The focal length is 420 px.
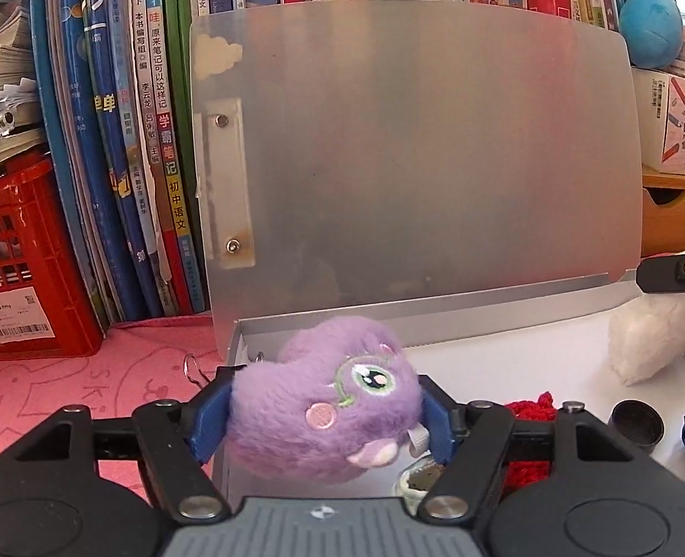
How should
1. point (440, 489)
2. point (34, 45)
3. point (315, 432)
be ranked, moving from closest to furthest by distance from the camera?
point (440, 489)
point (315, 432)
point (34, 45)

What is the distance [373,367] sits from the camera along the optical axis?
13.6 cm

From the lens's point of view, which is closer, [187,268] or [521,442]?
[521,442]

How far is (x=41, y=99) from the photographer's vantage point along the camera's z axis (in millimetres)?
182

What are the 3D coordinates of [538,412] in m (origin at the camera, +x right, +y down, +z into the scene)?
(0.074, 0.050, 0.139)

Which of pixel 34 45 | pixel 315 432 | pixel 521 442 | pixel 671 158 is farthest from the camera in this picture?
pixel 671 158

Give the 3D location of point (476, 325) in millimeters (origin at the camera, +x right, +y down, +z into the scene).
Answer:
(83, 29, 247)

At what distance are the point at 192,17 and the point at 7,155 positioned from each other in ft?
0.45

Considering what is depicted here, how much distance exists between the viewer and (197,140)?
0.22 metres

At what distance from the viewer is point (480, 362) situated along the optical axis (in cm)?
23.0

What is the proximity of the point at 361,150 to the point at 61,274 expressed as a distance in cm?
20.7

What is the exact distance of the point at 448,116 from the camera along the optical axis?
0.807 ft

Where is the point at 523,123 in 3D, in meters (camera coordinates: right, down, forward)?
(0.123, -0.105, 0.250)

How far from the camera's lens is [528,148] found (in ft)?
0.83

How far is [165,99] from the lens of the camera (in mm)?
222

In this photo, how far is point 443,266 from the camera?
0.26 metres

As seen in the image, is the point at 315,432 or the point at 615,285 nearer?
the point at 315,432

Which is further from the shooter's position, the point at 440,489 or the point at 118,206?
the point at 118,206

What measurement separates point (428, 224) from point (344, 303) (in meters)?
0.07

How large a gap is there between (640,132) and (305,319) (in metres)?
0.36

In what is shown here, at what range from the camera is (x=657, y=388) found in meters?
0.19

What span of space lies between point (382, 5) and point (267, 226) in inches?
6.35

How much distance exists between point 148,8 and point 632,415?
355 millimetres
